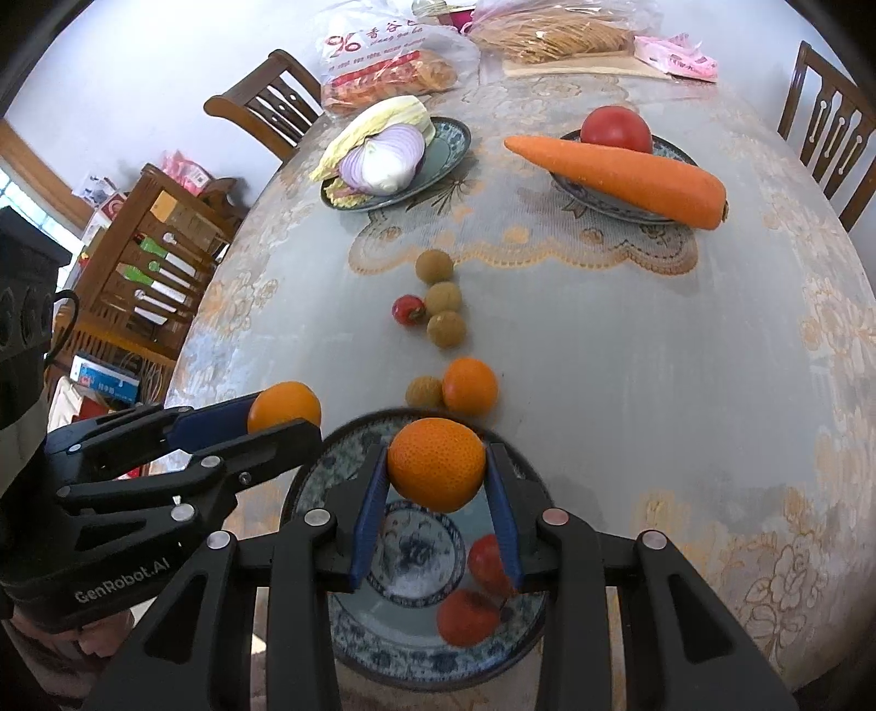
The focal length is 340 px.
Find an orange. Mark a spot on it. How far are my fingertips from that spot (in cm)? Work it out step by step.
Where the fingertips would meet: pixel (441, 460), depth ≈ 12.9 cm
Orange: pixel (436, 460), depth ≈ 10.5 cm
Forward = object depth - fingertip depth = 10.5 - 12.9 = -2.4 cm
Right of the fingertips ≈ -0.2 cm
Down from the fingertips ≈ -0.7 cm
Distance = √(forward² + right² + down²) = √((-2.4)² + (-0.2)² + (-0.7)²) = 2.5 cm
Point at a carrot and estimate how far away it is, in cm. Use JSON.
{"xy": [670, 188], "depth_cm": 15.8}
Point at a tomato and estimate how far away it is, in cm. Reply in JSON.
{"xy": [618, 127], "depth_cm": 19.2}
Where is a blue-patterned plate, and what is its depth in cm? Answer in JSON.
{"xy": [384, 633], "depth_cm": 15.8}
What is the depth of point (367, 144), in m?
0.271
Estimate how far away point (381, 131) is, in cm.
27.0
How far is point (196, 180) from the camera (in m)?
1.174
